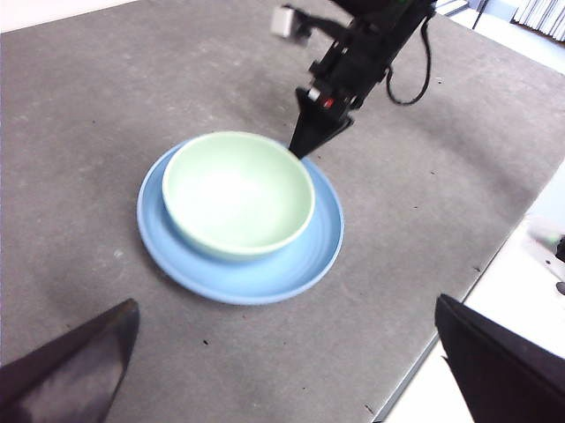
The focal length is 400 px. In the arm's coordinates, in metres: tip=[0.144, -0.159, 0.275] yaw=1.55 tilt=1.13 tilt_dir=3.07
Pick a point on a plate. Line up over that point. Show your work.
Plate: pixel (255, 277)
Spot straight below the gripper: below the image
Error right in the image ≈ -0.011 m
Error up in the image ≈ 0.165 m
Image right, in the arm's axes = (cos(yaw), sin(yaw)) = (cos(1.55), sin(1.55)) = (0.021, 1.000)
Image up, in the arm's axes = (-sin(yaw), cos(yaw)) = (-1.000, 0.021)
Move = error right × image right + error up × image up = -0.011 × (0.021, 1.000) + 0.165 × (-1.000, 0.021) = (-0.165, -0.008) m
Goal = tip + move = (0.144, -0.159) + (-0.165, -0.008) = (-0.021, -0.167) m
Length of the move = √((-0.165)² + (-0.008)²) = 0.165 m
Already lined up (within 0.02 m)? 0.165 ≥ 0.02, so no
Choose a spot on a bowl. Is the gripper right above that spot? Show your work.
Bowl: pixel (237, 191)
Spot straight below the gripper: below the image
Error right in the image ≈ -0.037 m
Error up in the image ≈ 0.261 m
Image right, in the arm's axes = (cos(yaw), sin(yaw)) = (cos(1.55), sin(1.55)) = (0.021, 1.000)
Image up, in the arm's axes = (-sin(yaw), cos(yaw)) = (-1.000, 0.021)
Move = error right × image right + error up × image up = -0.037 × (0.021, 1.000) + 0.261 × (-1.000, 0.021) = (-0.262, -0.032) m
Goal = tip + move = (0.144, -0.159) + (-0.262, -0.032) = (-0.118, -0.191) m
Length of the move = √((-0.262)² + (-0.032)²) = 0.264 m
Lined up (within 0.02 m)? 0.264 ≥ 0.02, so no
